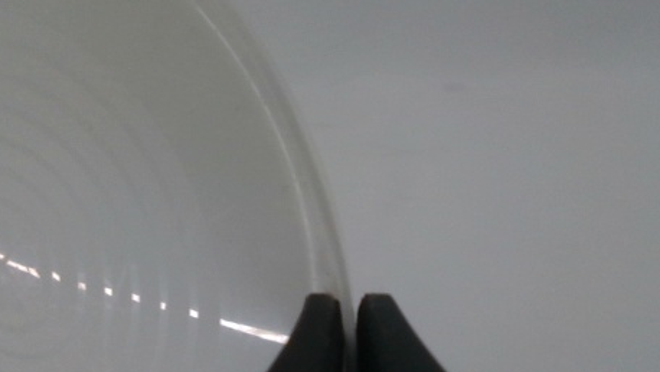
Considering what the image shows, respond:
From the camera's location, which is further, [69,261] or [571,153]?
[571,153]

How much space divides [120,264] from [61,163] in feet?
0.08

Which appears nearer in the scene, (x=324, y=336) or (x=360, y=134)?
(x=324, y=336)

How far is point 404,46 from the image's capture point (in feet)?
1.05

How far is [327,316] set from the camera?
10.5 centimetres

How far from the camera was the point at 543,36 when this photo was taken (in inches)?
12.13

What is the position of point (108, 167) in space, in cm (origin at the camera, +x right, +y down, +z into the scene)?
(-4.7, -0.4, 13.7)

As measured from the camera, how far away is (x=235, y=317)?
0.466 feet

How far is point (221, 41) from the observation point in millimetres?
341

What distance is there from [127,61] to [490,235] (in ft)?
0.72

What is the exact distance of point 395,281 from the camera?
0.32m

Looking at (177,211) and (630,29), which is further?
(630,29)

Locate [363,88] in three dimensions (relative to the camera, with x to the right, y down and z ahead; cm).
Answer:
(1.7, -4.9, 32.6)

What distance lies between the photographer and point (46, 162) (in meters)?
0.14

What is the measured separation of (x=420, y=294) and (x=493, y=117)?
92 millimetres

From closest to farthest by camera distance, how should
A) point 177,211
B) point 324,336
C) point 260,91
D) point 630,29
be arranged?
point 324,336 < point 177,211 < point 630,29 < point 260,91

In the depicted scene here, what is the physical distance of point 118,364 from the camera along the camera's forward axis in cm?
14.6

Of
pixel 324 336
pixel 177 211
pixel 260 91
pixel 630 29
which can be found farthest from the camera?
pixel 260 91

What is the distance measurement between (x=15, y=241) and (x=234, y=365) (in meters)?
0.06

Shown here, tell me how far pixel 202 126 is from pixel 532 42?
21.8 cm

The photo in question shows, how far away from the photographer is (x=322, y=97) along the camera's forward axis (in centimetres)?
33.0

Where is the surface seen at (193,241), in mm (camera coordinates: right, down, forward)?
(-29, 12, 139)

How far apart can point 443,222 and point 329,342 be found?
0.747 feet
